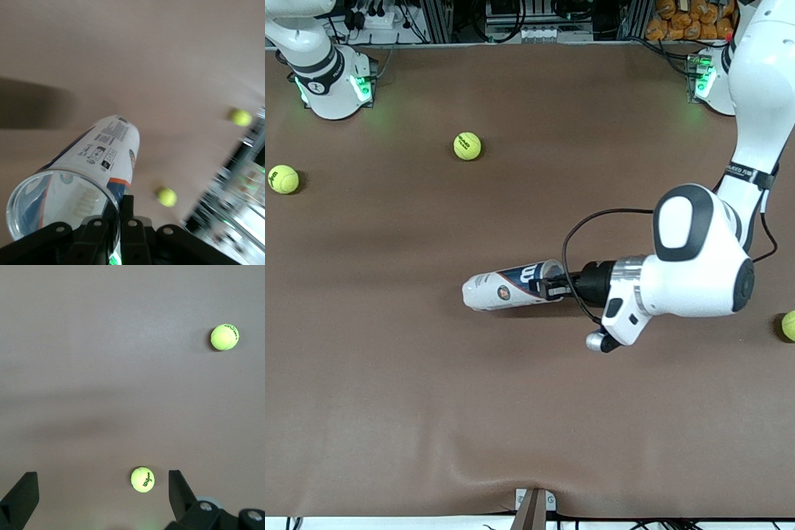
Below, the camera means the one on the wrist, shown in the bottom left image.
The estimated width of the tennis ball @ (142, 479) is 6.9cm.
